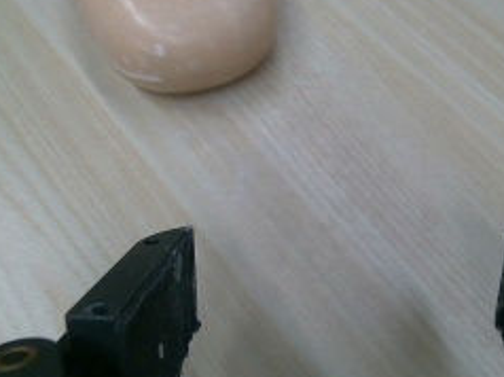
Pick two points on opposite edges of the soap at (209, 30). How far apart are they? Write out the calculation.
Real size ≈ 5.0 cm
Endpoints: (90, 30), (276, 30)
Apparent size = 276 - 90 = 186 px
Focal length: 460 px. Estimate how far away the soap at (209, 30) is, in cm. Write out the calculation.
Depth = focal length * real size / apparent size = 460 * 5.0 / 186 = 12.4 cm
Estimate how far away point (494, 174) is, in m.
0.139
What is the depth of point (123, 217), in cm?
12.7
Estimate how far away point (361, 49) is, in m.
0.150
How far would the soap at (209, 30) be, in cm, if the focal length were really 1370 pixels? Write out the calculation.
Depth = focal length * real size / apparent size = 1370 * 5.0 / 186 = 36.8 cm
